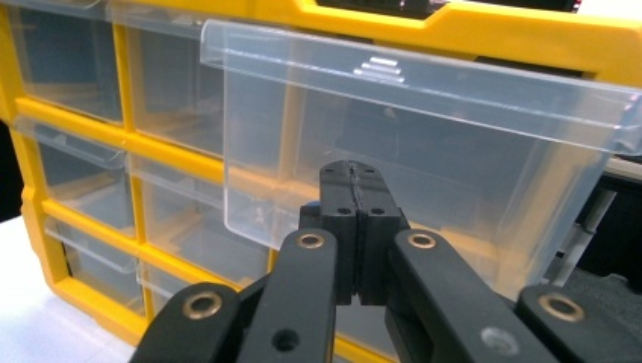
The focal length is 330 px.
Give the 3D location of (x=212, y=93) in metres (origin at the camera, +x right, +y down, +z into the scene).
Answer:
(-0.065, -0.053, 0.198)

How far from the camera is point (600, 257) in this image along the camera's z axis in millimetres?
1424

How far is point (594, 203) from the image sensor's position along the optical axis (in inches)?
50.15

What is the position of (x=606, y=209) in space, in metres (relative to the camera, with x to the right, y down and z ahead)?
(1.096, 0.108, 1.251)

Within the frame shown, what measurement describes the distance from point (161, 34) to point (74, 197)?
18.2cm

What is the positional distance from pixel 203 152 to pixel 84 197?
14.9 centimetres

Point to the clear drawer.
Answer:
[424,127]

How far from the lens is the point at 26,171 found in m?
0.29

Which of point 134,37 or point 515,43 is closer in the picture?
point 515,43

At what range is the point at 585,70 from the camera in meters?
0.11

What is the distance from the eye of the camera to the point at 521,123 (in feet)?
0.28

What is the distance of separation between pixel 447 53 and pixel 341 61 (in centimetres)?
5.3

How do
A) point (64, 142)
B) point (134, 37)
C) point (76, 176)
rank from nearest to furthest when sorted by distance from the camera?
point (134, 37) → point (64, 142) → point (76, 176)

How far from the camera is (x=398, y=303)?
3.07 inches

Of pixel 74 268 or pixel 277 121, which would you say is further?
pixel 74 268

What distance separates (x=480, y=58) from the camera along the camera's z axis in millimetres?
126

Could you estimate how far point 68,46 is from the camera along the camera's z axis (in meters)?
0.26

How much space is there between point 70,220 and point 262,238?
0.723 feet
